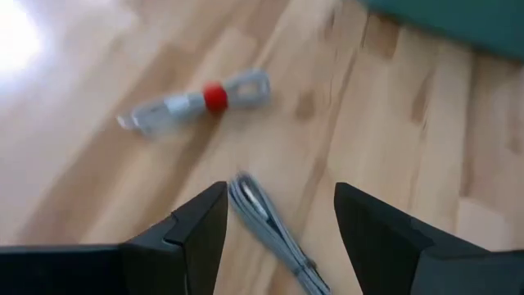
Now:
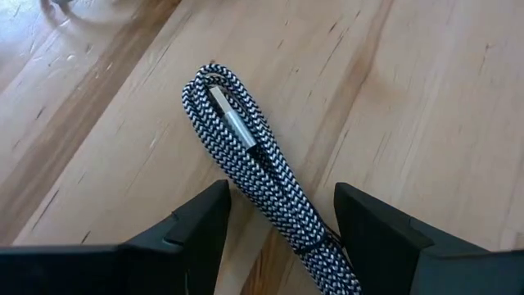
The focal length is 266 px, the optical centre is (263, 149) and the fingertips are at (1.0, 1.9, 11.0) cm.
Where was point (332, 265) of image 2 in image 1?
[313, 279]
